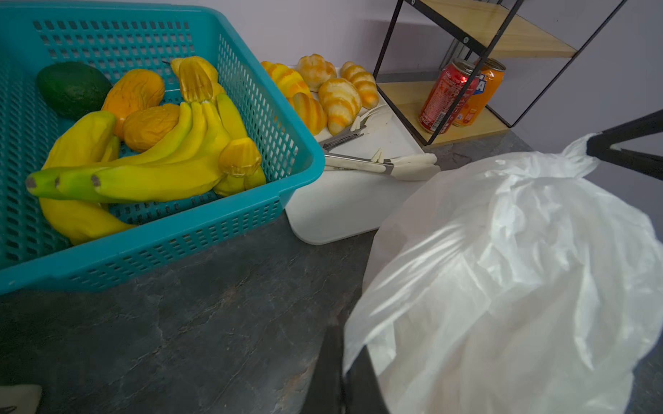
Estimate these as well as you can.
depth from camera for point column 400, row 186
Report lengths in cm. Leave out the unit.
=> 38.5
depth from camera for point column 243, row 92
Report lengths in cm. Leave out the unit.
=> 33.9
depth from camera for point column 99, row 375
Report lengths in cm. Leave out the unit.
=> 20.4
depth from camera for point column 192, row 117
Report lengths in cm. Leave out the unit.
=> 28.7
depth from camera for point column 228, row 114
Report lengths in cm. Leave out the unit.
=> 32.8
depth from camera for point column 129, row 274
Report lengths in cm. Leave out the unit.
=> 23.1
